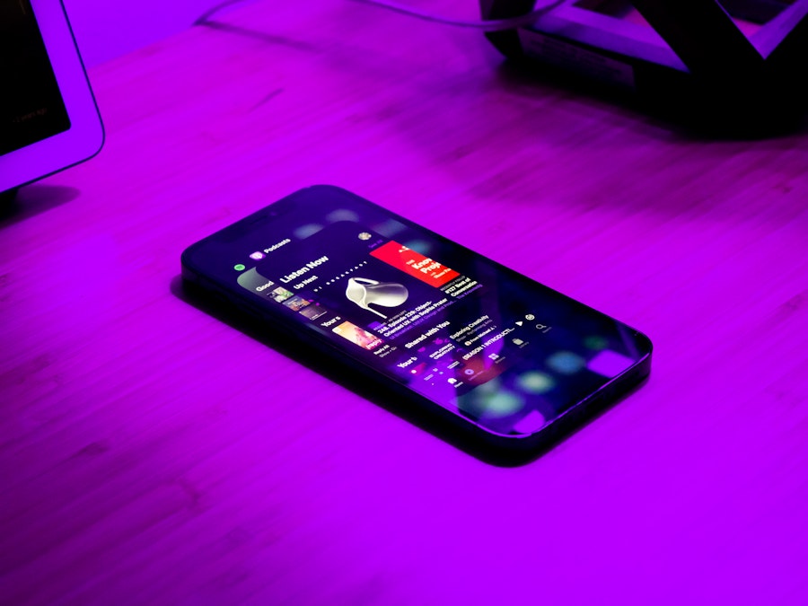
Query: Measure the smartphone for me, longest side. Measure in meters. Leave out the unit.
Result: 0.143
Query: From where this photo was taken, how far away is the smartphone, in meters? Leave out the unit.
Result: 0.534
